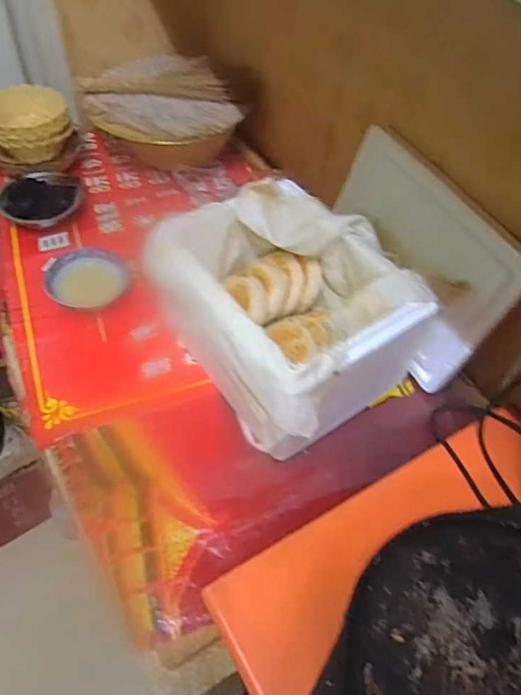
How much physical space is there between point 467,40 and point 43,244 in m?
0.839

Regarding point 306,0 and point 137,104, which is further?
point 137,104

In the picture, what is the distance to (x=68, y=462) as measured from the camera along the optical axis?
82.5 centimetres

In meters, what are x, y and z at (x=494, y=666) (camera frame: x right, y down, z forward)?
(0.263, 0.359, 0.611)

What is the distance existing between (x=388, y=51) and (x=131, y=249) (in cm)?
60.4

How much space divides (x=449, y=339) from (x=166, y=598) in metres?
0.556

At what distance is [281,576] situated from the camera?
729 millimetres

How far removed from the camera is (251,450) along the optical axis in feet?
2.763

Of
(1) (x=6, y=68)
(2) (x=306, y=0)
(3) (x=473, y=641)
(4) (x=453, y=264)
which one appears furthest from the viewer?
(1) (x=6, y=68)

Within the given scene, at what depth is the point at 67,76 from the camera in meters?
1.286

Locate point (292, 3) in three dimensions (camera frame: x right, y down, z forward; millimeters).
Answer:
(60, -638, 978)

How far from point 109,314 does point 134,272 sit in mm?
94

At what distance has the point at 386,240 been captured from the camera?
2.896ft

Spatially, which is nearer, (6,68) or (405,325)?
(405,325)

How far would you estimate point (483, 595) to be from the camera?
2.159 feet

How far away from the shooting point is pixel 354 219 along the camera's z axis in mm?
845

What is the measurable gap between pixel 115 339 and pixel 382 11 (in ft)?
2.313

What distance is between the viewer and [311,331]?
2.878 feet

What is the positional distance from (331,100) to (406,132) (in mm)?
189

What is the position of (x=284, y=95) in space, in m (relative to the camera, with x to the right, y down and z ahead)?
(0.049, -0.521, 1.094)

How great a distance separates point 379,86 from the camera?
0.899 metres

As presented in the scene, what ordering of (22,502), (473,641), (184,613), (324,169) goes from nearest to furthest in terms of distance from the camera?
(473,641)
(184,613)
(324,169)
(22,502)
